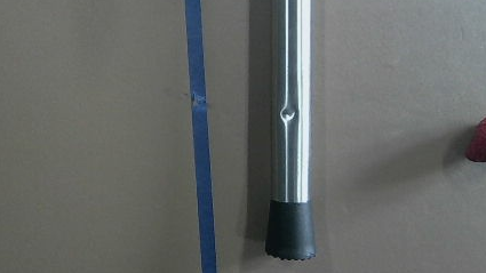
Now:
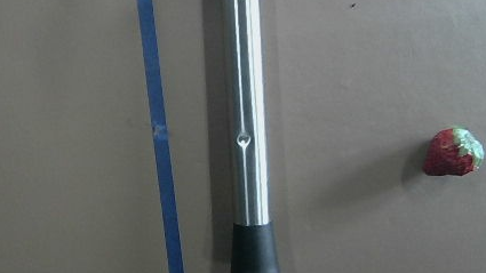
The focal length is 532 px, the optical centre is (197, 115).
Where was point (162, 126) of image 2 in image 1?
[202, 97]
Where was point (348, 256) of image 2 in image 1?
[383, 240]
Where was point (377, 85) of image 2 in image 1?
[424, 66]
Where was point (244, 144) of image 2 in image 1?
[287, 119]
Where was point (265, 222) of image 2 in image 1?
[304, 200]
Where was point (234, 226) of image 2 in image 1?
[272, 203]
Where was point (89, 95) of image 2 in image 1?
[128, 61]
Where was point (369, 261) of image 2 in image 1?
[405, 246]
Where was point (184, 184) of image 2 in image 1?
[221, 158]
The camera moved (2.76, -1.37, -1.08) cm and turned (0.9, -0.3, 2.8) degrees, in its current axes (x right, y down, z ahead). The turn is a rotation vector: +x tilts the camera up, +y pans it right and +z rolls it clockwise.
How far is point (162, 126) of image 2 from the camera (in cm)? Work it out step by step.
In image 1: (202, 97)
Lens distortion: small
Without the rotation = (202, 97) rotated by (-0.9, 0.3, -2.8) degrees = (204, 105)
Shift in x = 204 − 162 = 42 px
Pixels from centre = 204 − 197 = 7 px
Depth = (focal length × move right − pixels from centre × move ahead) ÷ shift = (532 × 2.76 − 7 × (-1.08)) ÷ 42 = (1468.32 − (-7.56)) ÷ 42 = 1475.88 ÷ 42 = 35.1 cm
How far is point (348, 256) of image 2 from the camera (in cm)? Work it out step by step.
In image 1: (383, 240)
Lens distortion: small
Without the rotation = (383, 240) rotated by (-0.9, 0.3, -2.8) degrees = (393, 240)
Shift in x = 393 − 348 = 45 px
Pixels from centre = 393 − 197 = 196 px
Depth = (focal length × move right − pixels from centre × move ahead) ÷ shift = (532 × 2.76 − 196 × (-1.08)) ÷ 45 = (1468.32 − (-211.68)) ÷ 45 = 1680 ÷ 45 = 37.3 cm
